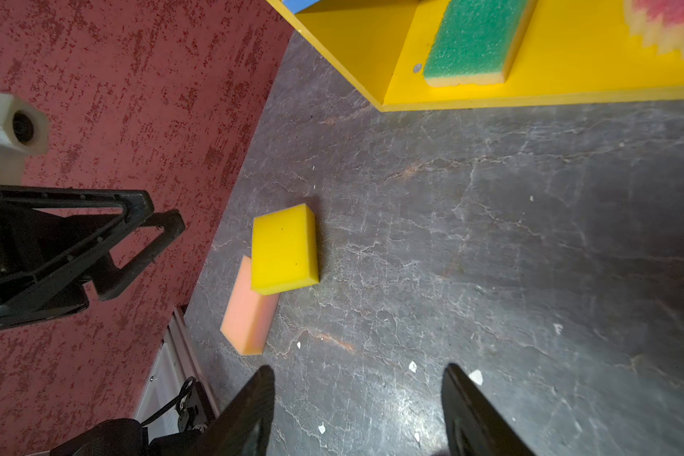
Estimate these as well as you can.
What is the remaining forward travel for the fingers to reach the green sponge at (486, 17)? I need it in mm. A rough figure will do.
194 millimetres
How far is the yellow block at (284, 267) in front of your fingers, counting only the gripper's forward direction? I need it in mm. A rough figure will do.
190 millimetres
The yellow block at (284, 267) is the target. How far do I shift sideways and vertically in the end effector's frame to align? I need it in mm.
left 73 millimetres, down 88 millimetres
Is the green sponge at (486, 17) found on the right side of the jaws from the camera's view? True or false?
true
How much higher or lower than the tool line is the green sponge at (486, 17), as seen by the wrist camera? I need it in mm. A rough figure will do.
up 127 millimetres
